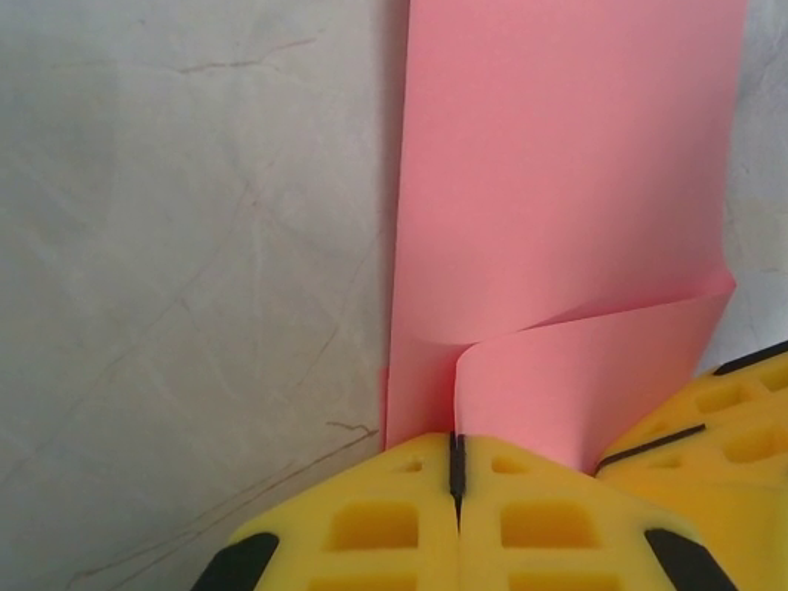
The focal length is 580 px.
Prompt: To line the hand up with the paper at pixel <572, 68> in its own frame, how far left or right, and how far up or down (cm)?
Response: 2 cm right and 6 cm up.

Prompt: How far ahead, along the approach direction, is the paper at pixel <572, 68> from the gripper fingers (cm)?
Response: 4 cm.

